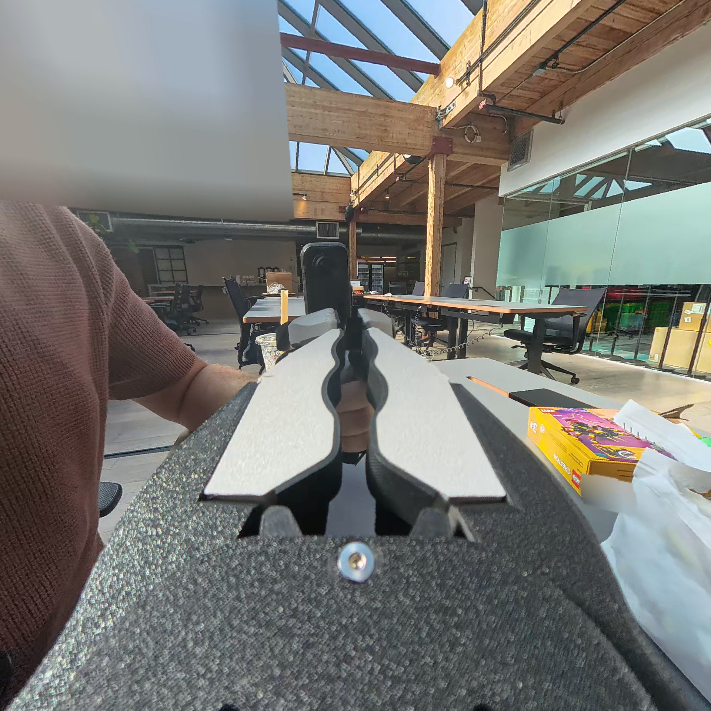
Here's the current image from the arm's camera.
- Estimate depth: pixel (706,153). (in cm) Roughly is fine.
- roughly 276 centimetres
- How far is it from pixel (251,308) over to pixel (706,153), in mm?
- roughly 4360 millimetres
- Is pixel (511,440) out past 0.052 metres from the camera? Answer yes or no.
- yes
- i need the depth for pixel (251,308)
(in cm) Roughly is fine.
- roughly 245 centimetres
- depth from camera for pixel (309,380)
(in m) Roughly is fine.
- roughly 0.09 metres
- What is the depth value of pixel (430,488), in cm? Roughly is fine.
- roughly 6 centimetres
